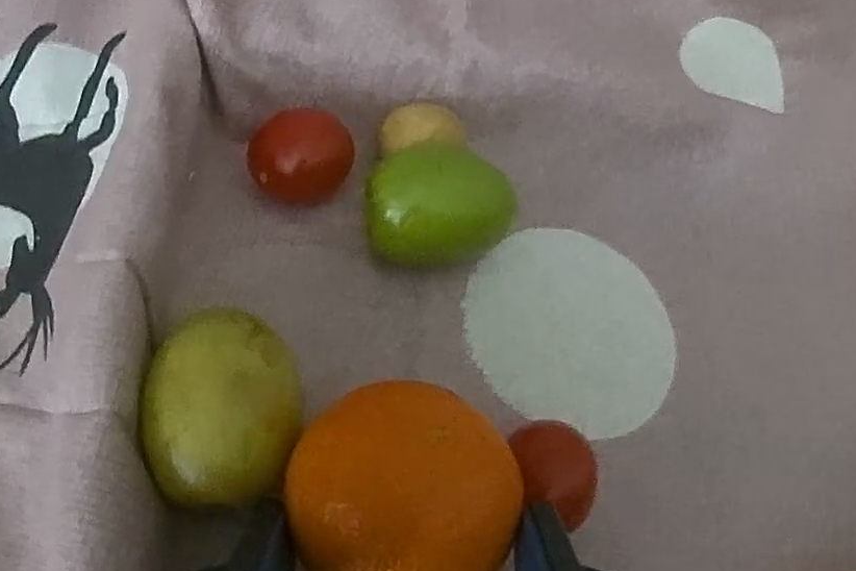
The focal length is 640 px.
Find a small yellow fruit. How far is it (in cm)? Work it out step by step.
Location: (420, 127)
Edges: (378, 134), (457, 118)
Apparent size = sqrt((457 - 378)**2 + (134 - 118)**2) = 81 px
Real size ~ 2.3 cm
Distance = focal length * real size / apparent size = 640 * 2.3 / 81 = 18.2 cm
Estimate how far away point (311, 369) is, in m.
0.15
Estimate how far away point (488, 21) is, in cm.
18.9
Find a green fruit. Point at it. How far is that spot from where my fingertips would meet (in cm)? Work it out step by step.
Where the fingertips would meet: at (409, 525), depth ~ 13.1 cm
Green fruit: at (435, 205), depth ~ 15.7 cm
Forward = object depth - fingertip depth = 15.7 - 13.1 = 2.6 cm
Right of the fingertips ~ 0.6 cm
Down from the fingertips ~ -7.3 cm
Total distance = sqrt(forward**2 + right**2 + down**2) = sqrt(2.6**2 + 0.6**2 + (-7.3)**2) = 7.8 cm
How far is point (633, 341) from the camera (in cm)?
18.2
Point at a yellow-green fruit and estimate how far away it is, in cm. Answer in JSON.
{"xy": [222, 406], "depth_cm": 11.6}
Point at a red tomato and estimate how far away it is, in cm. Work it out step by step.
Location: (300, 156)
Edges: (263, 194), (338, 118)
Apparent size = sqrt((338 - 263)**2 + (194 - 118)**2) = 107 px
Real size ~ 3.0 cm
Distance = focal length * real size / apparent size = 640 * 3.0 / 107 = 17.9 cm
